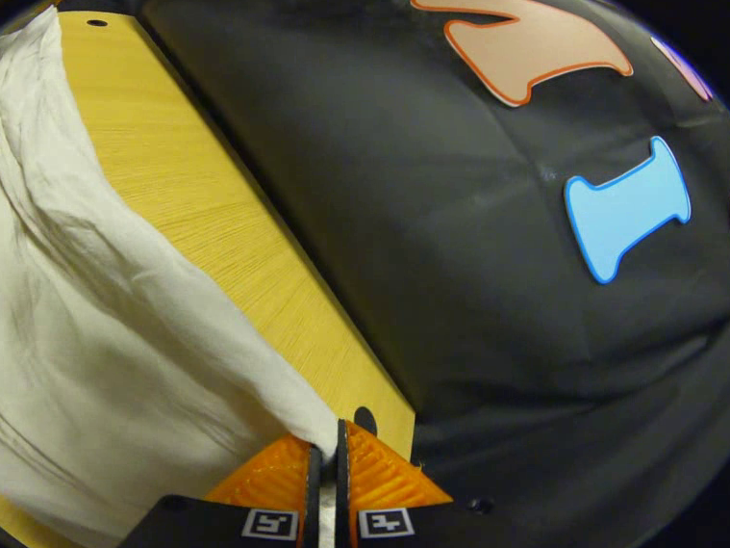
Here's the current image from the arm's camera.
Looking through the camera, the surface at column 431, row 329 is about 16.2 inches away.
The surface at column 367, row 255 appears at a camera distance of 15.0 inches.
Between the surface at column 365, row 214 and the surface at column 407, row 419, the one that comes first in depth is the surface at column 365, row 214.
